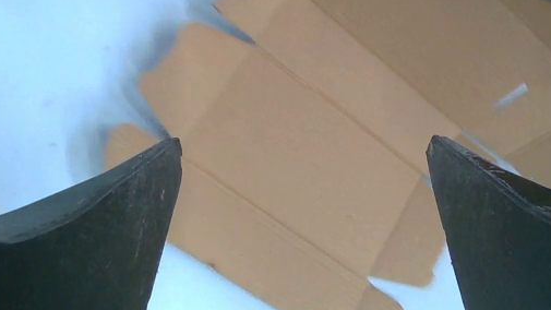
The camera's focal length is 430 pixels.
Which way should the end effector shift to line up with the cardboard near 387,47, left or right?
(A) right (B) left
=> (A)
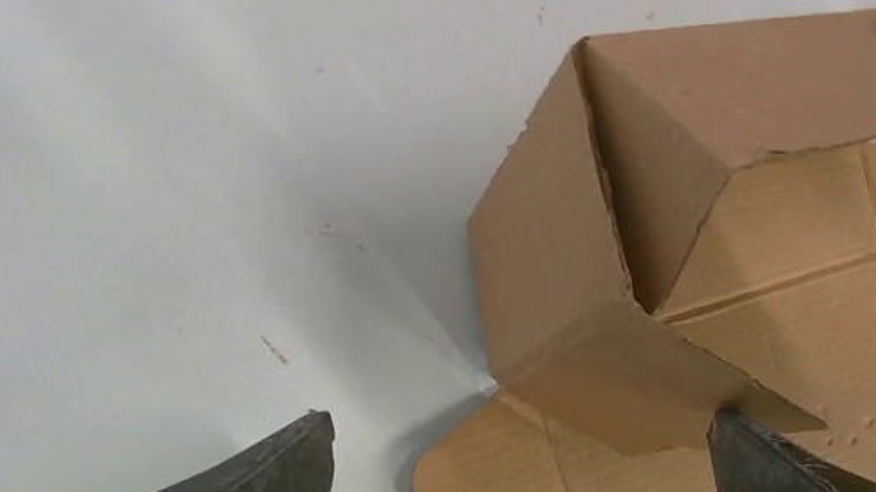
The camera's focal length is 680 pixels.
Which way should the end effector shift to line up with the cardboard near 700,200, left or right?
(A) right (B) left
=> (A)
